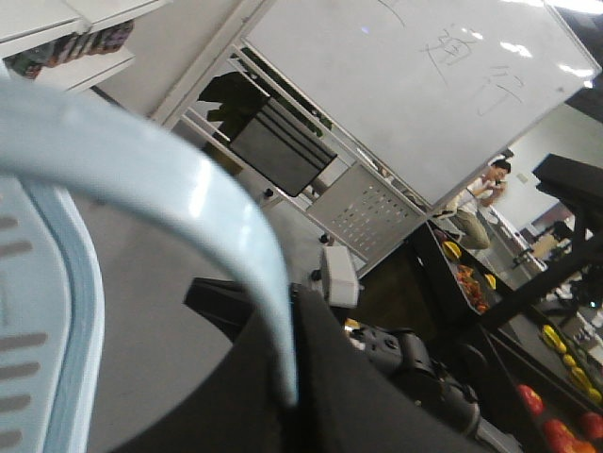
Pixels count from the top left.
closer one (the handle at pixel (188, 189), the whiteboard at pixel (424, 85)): the handle
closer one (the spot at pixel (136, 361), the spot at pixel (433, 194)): the spot at pixel (136, 361)
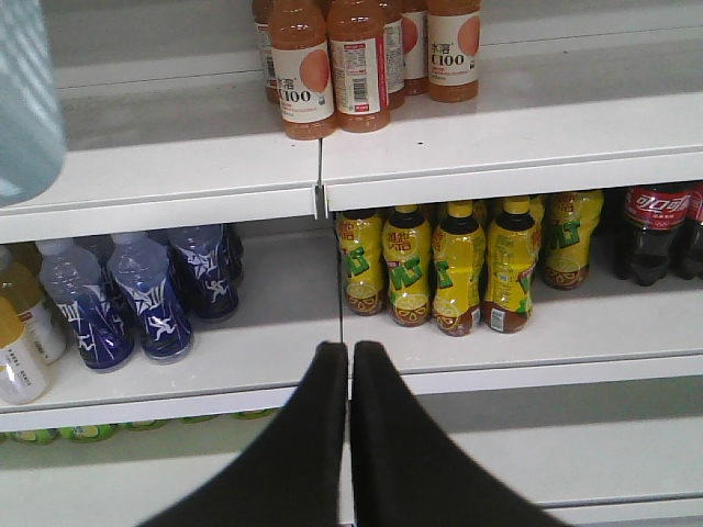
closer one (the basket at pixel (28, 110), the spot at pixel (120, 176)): the basket at pixel (28, 110)
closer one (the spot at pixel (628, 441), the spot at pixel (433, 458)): the spot at pixel (433, 458)
